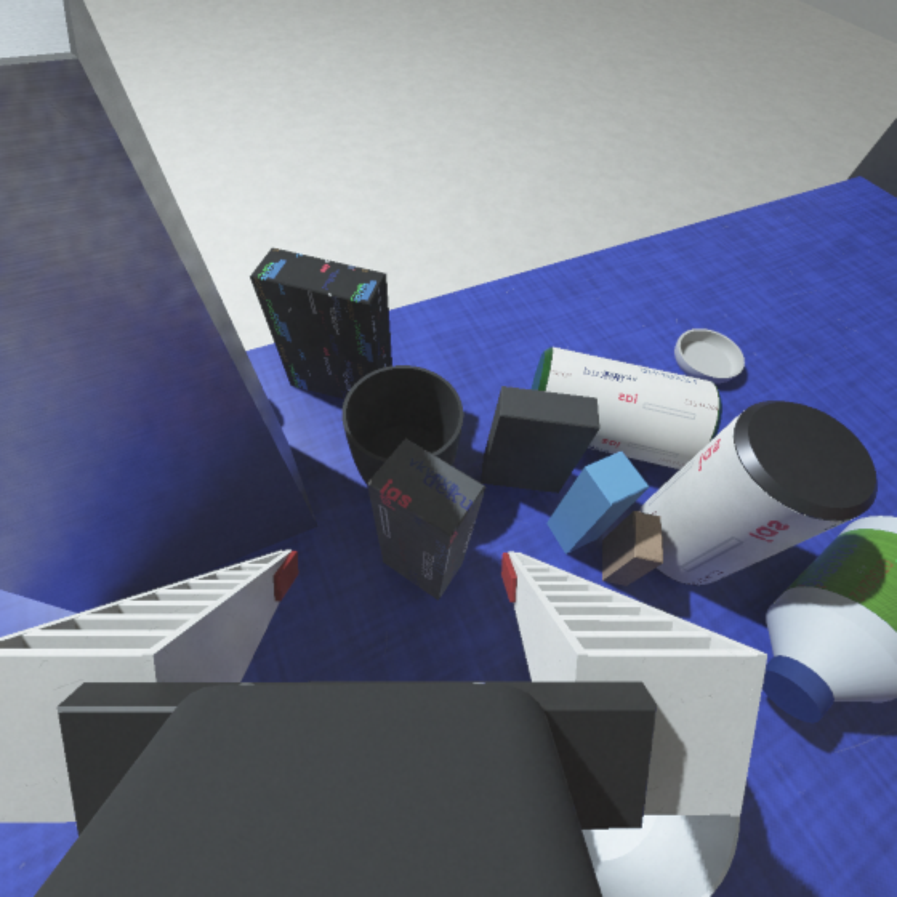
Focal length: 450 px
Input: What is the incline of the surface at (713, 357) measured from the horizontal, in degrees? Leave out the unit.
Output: 1
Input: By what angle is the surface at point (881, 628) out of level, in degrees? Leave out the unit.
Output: 3
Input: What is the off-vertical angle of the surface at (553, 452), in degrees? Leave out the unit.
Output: 0
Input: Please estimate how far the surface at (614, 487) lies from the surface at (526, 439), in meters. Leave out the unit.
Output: 0.06
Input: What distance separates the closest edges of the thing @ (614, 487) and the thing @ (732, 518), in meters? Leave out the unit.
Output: 0.03
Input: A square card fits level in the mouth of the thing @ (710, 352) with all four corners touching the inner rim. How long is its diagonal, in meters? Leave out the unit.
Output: 0.05
